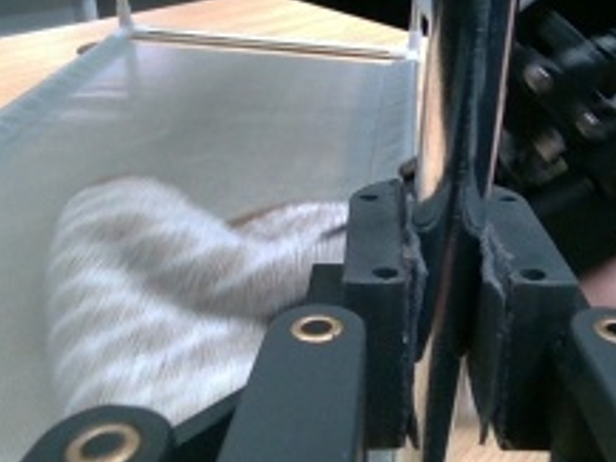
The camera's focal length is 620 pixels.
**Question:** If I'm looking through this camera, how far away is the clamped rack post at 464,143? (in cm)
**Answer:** The camera is 8.2 centimetres from the clamped rack post at 464,143.

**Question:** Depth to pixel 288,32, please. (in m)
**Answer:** It's about 0.602 metres away.

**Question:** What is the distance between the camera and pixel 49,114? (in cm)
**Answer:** Depth: 42.9 centimetres.

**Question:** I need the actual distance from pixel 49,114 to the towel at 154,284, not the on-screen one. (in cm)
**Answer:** About 26.1 centimetres apart.

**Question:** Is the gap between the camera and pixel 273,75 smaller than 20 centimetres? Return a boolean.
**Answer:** false

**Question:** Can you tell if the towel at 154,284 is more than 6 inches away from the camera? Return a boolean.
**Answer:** true

